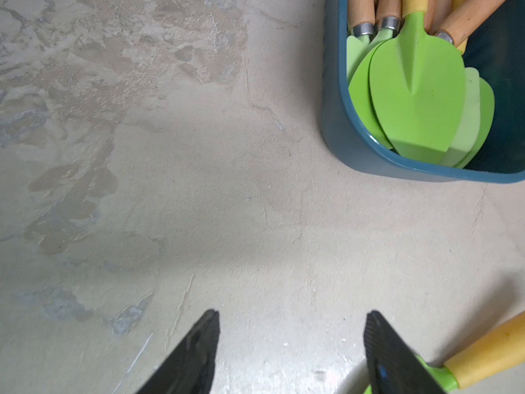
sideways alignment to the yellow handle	right by 16.0 cm
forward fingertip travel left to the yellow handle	5.1 cm
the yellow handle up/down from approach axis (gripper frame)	down by 9.4 cm
